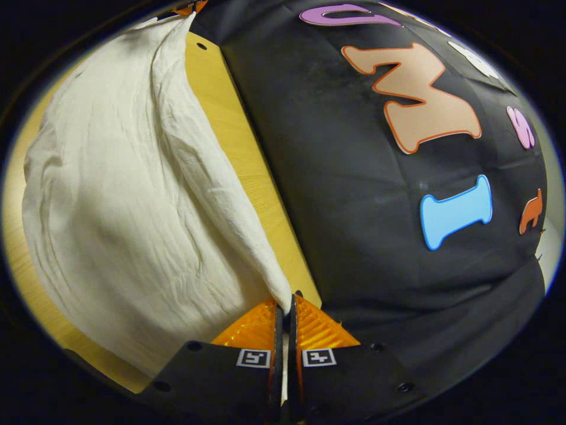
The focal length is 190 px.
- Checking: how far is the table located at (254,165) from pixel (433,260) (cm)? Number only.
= 58.7
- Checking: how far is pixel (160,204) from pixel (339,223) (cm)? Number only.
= 46.6
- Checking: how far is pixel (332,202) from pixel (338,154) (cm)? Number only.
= 14.2
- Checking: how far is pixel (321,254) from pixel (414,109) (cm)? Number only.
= 53.5
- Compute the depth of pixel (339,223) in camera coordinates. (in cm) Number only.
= 50.2
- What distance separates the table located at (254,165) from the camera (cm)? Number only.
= 45.8
